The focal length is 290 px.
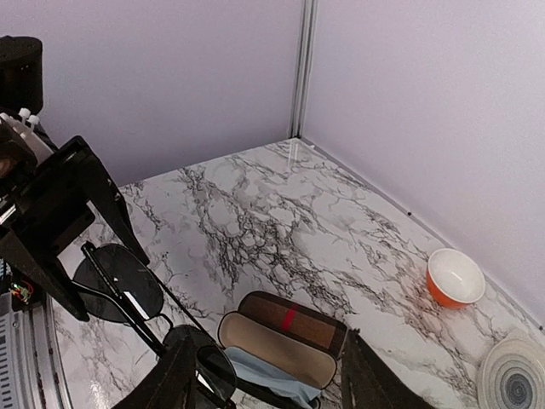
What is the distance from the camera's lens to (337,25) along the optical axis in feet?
2.109

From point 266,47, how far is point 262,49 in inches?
0.48

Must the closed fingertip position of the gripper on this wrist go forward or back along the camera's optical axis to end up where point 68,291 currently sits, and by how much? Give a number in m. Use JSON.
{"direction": "forward", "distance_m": 0.064}

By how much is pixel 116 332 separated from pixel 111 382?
0.077 metres

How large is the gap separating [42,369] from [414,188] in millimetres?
785

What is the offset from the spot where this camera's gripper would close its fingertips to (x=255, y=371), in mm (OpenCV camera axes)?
(-13, 147, 216)

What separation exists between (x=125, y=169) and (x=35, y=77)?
0.529 metres

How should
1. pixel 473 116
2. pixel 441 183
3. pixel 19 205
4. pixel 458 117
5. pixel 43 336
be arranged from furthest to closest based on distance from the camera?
pixel 441 183 > pixel 458 117 > pixel 473 116 > pixel 43 336 > pixel 19 205

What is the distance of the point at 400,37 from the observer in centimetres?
51.6

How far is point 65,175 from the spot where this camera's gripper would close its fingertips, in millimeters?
172

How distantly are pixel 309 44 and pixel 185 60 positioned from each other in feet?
1.174

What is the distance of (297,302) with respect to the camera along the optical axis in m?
0.429

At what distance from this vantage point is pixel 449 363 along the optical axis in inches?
13.31

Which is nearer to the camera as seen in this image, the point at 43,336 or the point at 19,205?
the point at 19,205

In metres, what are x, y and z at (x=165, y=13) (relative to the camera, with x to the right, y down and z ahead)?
(-0.215, -0.406, 0.517)

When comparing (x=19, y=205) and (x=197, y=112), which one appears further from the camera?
(x=197, y=112)

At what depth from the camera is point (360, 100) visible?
0.670 m

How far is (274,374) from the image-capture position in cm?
32.4

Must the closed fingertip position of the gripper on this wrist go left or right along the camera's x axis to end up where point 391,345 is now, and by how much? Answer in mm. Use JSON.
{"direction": "right", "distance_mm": 184}

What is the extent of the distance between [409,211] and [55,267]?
26.85 inches

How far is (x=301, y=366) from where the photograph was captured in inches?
12.52

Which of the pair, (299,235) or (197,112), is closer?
(299,235)

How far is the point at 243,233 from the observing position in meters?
0.538

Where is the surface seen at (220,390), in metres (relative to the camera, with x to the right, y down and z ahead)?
(-0.027, 0.110, 0.146)

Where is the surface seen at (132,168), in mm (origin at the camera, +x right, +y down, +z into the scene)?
(-330, -85, 676)

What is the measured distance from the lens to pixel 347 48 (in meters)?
0.647

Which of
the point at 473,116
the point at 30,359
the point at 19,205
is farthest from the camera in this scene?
the point at 473,116
